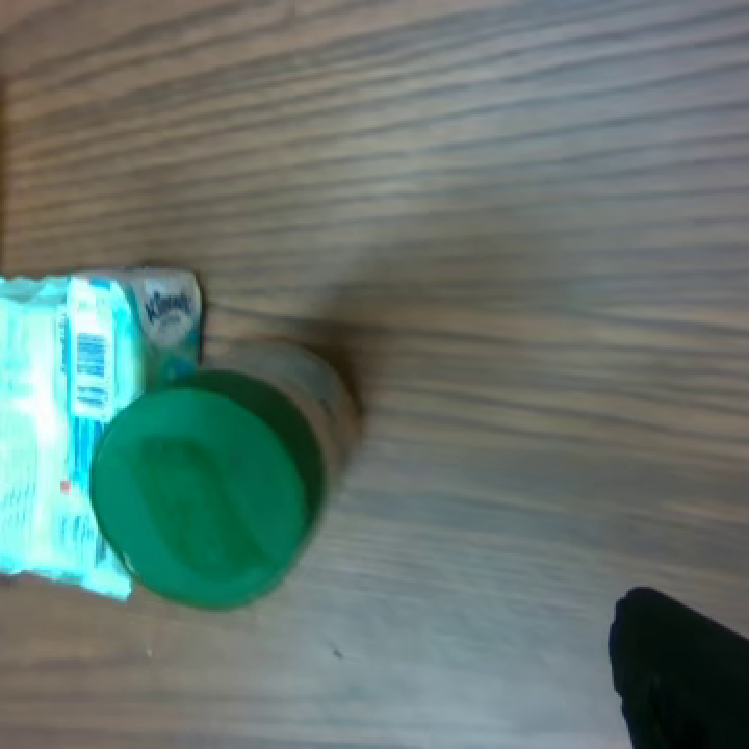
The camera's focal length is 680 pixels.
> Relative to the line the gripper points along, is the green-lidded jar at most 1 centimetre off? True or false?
false
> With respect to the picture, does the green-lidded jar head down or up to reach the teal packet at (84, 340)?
up
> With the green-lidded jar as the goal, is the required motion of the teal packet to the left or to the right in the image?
right
